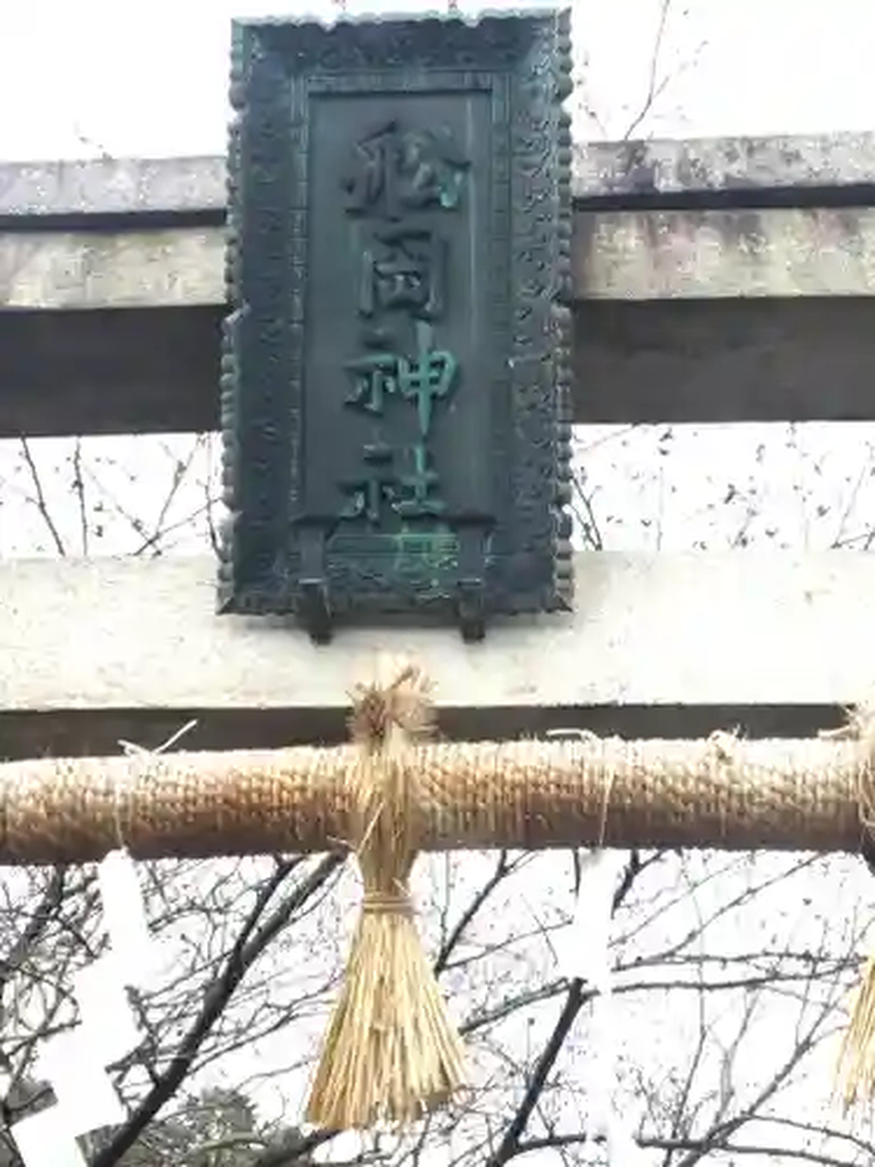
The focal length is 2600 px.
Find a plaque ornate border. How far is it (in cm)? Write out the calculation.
Pixel: (516, 318)
Endpoints: (381, 612), (409, 19)
Apparent size = sqrt((409 - 381)^2 + (612 - 19)^2) = 594 px
Physical size ≈ 91.5 cm
Distance = focal length * physical size / apparent size = 2600 * 91.5 / 594 = 400.5 cm
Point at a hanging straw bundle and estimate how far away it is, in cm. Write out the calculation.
Pixel: (386, 946)
Endpoints: (376, 1123), (400, 671)
Apparent size = sqrt((400 - 376)^2 + (1123 - 671)^2) = 453 px
Physical size ≈ 51.6 cm
Distance = focal length * physical size / apparent size = 2600 * 51.6 / 453 = 296.2 cm
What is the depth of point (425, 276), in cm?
400.5
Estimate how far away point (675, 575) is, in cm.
403.7
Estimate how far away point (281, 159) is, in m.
4.07
